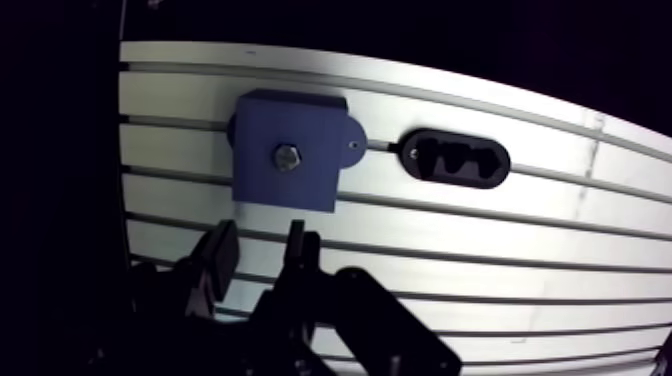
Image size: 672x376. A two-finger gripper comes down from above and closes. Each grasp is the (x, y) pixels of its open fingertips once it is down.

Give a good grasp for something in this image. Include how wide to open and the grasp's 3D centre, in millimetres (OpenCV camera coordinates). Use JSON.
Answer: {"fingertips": [[449, 194], [463, 130]], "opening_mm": 59, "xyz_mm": [108, -30, 321]}

